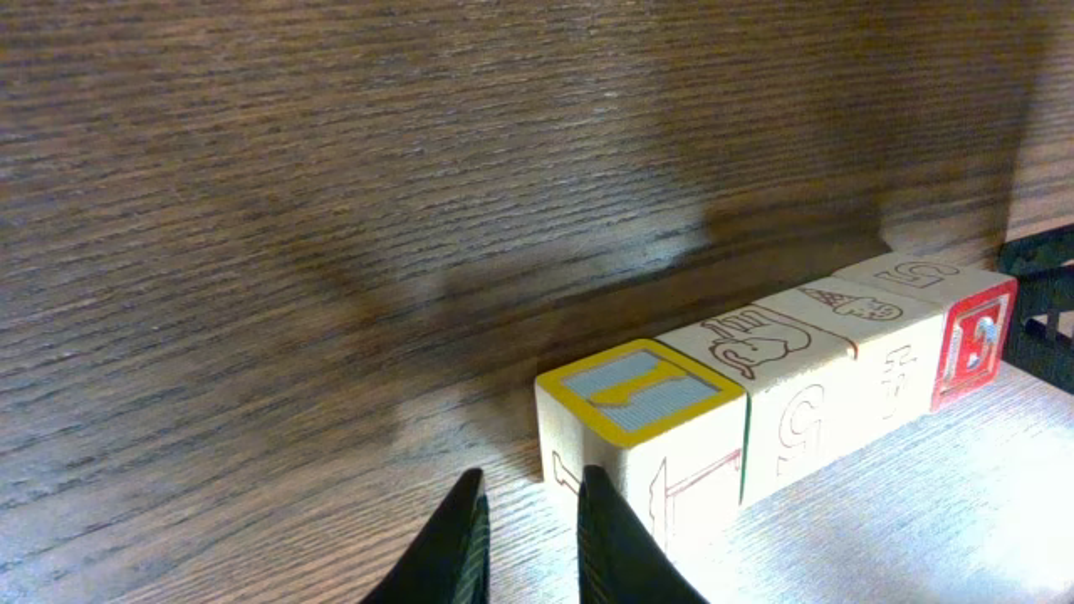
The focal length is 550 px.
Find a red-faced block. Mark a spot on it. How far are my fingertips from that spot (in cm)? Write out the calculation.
Where the fingertips would meet: pixel (533, 495), depth ≈ 9.5 cm
Red-faced block: pixel (975, 292), depth ≈ 12.7 cm
Ahead = object depth - fingertip depth = 12.7 - 9.5 = 3.2 cm
Right of the fingertips ≈ 10.4 cm
Down from the fingertips ≈ -3.6 cm
Distance = sqrt(ahead^2 + right^2 + down^2) = sqrt(3.2^2 + 10.4^2 + (-3.6)^2) = 11.5 cm
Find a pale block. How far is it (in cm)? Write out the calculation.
Position in the image: (640, 410)
Opposite edges: (540, 441), (741, 455)
Apparent span = sqrt((741 - 540)^2 + (455 - 441)^2) = 201 px
Actual span ≈ 3.9 cm
Distance from the camera = focal length * actual span / apparent span = 550 * 3.9 / 201 = 10.7 cm
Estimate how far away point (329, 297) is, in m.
0.09
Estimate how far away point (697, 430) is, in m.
0.10
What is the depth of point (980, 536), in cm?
25.6
